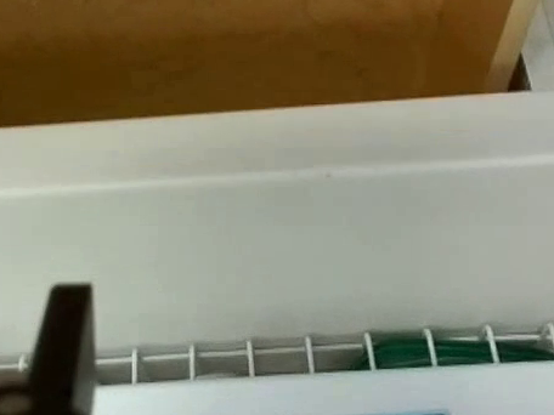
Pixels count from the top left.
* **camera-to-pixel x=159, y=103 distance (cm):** 59
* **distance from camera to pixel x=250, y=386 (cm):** 51
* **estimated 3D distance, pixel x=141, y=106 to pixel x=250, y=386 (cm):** 21
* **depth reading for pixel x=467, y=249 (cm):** 47
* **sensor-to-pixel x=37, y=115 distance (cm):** 59
